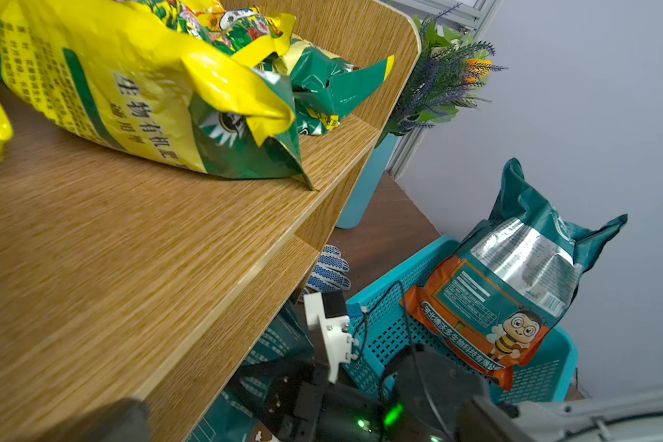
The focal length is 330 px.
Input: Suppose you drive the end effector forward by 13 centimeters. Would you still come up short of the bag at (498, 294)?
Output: Yes.
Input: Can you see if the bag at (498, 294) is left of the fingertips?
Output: No.
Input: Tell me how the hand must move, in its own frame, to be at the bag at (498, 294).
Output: Right by 27.5 centimeters; down by 18.5 centimeters; forward by 29.8 centimeters.
